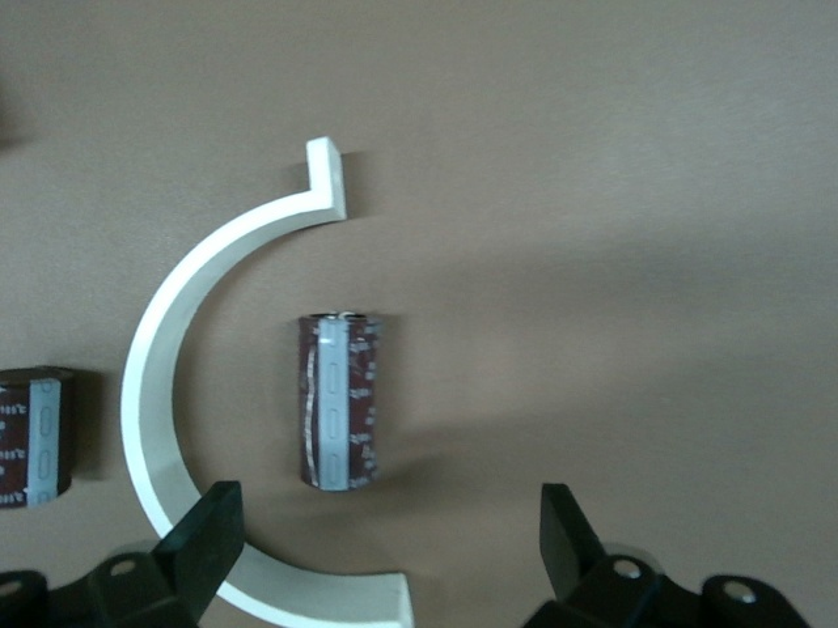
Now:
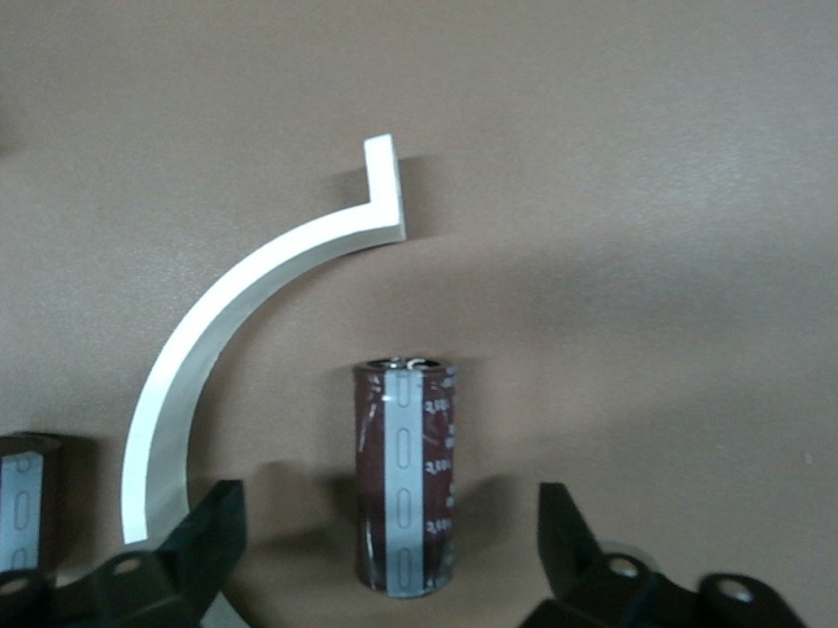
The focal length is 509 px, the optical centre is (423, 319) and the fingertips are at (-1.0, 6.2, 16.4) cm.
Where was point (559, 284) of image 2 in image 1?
[469, 258]
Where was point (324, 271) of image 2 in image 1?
[281, 243]
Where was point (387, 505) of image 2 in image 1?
[320, 421]
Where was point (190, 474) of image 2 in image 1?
[175, 401]
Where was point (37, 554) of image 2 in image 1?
[57, 457]
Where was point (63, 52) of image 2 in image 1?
[71, 61]
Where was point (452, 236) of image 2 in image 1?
[383, 216]
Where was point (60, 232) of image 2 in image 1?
[71, 207]
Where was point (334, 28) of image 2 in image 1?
[291, 45]
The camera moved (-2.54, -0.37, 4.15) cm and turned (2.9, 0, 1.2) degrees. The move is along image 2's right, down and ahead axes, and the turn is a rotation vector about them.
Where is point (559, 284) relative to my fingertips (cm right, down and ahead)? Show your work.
Match in image 1: (469, 258)
Lens distortion: small
With the camera's turn undone = (469, 258) rotated by (-2.9, 0, -1.2) degrees = (468, 283)
Disparity in x = 468 - 559 = -91 px
Pixels from centre = 468 - 423 = 45 px
Depth = (focal length * move right - pixels from centre * move ahead) / disparity = (509 * (-2.54) - 45 * 4.15) / (-91) = (-1292.86 - 186.75) / (-91) = -1479.61 / (-91) = 16.3 cm
Right of the camera = (x - centre x) * depth / focal length = (559 - 423) * 16.3 / 509 = 4.4 cm
Down from the camera = (y - centre y) * depth / focal length = (284 - 319) * 16.3 / 509 = -1.1 cm
Offset = (right, down, depth) - fingertips = (4.4, -1.1, 16.3) - (-1.0, 6.2, 16.4) = (5.4, -7.3, -0.1) cm
Between the fingers? no
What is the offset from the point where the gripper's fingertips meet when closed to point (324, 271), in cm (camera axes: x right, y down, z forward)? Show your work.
Match in image 1: (281, 243)
Lens distortion: small
With the camera's turn undone = (281, 243) rotated by (-2.9, 0, -1.2) degrees = (281, 272)
Disparity in x = 281 - 324 = -43 px
Pixels from centre = 281 - 423 = -142 px
Depth = (focal length * move right - pixels from centre * move ahead) / disparity = (509 * (-2.54) - (-142) * 4.15) / (-43) = (-1292.86 - (-589.3)) / (-43) = -703.56 / (-43) = 16.4 cm
Right of the camera = (x - centre x) * depth / focal length = (324 - 423) * 16.4 / 509 = -3.2 cm
Down from the camera = (y - centre y) * depth / focal length = (271 - 319) * 16.4 / 509 = -1.5 cm
Offset = (right, down, depth) - fingertips = (-3.2, -1.5, 16.4) - (-1.0, 6.2, 16.4) = (-2.2, -7.7, 0.0) cm
Between the fingers? no
